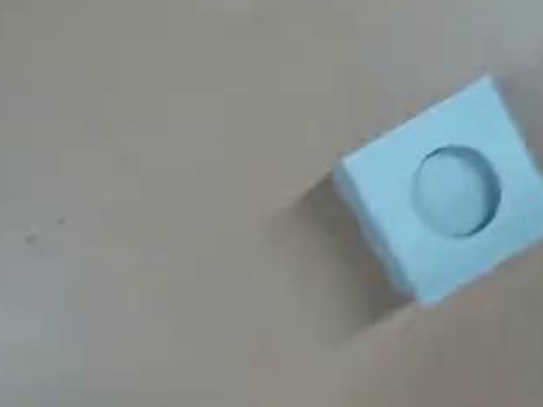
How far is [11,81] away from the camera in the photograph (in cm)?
43.0

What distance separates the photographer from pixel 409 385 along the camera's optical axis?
1.375 ft

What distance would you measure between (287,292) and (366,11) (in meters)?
0.183

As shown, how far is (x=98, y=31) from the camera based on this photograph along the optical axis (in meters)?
0.429

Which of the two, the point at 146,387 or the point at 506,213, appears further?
the point at 146,387

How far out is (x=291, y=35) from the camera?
42.5cm

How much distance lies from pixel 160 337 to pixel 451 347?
186mm

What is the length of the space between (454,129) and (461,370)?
0.552ft

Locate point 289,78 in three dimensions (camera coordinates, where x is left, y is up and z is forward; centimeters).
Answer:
(-1.2, 7.7, 42.5)

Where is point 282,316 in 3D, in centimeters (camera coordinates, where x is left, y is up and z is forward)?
(-0.8, -7.2, 42.3)

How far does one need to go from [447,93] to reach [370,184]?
0.116 meters

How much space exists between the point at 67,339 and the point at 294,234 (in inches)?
6.10

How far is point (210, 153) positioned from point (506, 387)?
0.244 meters

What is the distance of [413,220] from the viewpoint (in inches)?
13.47

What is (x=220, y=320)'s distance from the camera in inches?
16.71

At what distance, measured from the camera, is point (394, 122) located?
16.63 inches

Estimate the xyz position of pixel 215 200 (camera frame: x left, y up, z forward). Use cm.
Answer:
(3.3, 0.1, 42.6)

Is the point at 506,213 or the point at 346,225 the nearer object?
the point at 506,213

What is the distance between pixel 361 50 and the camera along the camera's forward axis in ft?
1.390

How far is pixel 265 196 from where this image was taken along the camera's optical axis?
0.425 meters

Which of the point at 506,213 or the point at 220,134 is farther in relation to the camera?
the point at 220,134
